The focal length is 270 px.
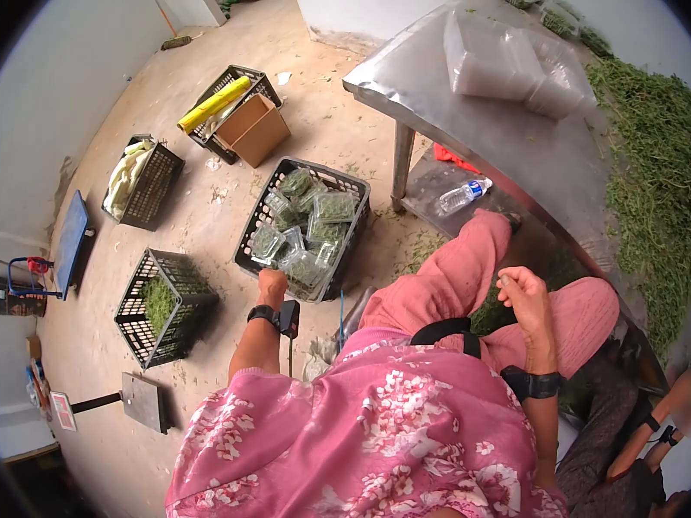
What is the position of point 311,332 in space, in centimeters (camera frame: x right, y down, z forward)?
(-15.0, 31.7, 111.4)

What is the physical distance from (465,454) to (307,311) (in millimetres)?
983

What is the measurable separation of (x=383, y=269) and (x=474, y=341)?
71.2 centimetres

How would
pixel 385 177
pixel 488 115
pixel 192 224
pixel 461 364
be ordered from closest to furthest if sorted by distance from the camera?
pixel 461 364, pixel 488 115, pixel 385 177, pixel 192 224

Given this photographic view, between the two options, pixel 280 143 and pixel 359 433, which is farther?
pixel 280 143

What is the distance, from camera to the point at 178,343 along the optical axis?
112.4 centimetres

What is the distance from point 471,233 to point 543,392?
0.33 meters

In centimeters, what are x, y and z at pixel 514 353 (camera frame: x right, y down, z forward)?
(27.8, 15.5, 35.5)

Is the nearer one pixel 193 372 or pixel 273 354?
pixel 273 354

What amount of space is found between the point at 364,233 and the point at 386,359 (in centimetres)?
83.3

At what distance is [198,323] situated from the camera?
1.17m

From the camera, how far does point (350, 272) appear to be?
1109mm

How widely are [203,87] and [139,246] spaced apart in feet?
3.74

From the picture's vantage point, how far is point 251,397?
223 millimetres

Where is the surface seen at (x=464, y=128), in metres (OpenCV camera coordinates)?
(0.165, -0.186, 0.314)

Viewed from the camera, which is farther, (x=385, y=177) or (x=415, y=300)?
(x=385, y=177)

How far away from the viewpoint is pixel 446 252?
0.48m

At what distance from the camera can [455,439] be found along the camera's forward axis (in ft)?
0.59

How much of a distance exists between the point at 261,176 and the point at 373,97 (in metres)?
1.01

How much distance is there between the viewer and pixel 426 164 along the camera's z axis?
37.02 inches

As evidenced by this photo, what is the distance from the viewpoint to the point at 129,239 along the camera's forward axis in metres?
1.34

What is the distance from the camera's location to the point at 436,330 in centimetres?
37.6

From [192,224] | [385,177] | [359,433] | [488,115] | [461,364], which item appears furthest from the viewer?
[192,224]
